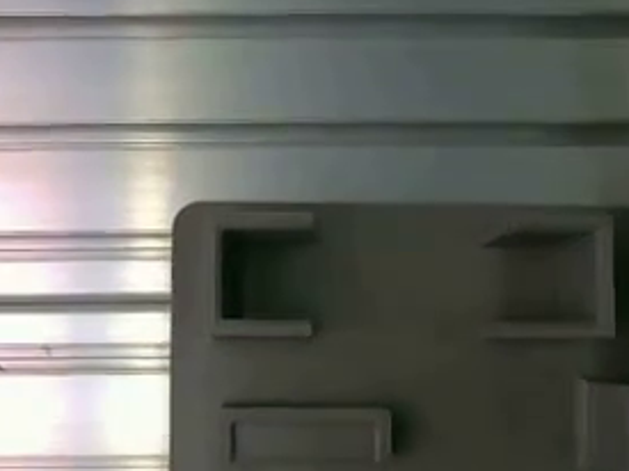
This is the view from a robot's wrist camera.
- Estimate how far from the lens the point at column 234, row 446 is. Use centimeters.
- 29.8 centimeters
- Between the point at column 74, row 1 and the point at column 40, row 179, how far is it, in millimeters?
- 66 millimeters
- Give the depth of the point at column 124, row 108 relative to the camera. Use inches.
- 12.8 inches
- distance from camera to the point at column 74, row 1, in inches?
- 13.0 inches
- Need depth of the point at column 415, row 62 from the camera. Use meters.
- 0.332 meters
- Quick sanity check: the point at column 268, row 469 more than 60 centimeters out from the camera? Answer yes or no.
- no
